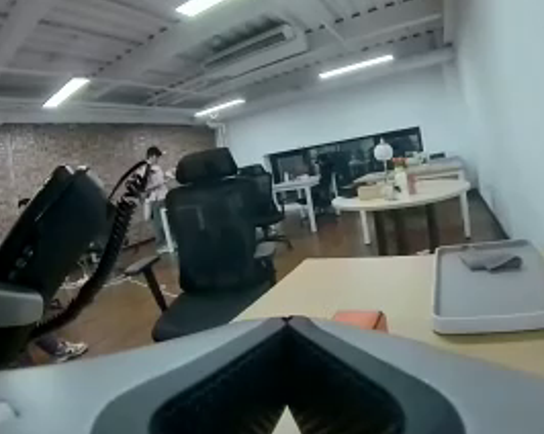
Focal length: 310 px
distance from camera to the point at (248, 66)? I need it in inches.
164.5 inches
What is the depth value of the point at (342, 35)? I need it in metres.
3.921 metres
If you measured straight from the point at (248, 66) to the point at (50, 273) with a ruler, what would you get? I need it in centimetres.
455.3 centimetres
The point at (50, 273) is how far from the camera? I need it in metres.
0.216 metres
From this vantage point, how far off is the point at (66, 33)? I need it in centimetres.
290.6 centimetres
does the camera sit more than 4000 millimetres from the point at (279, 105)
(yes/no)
Yes
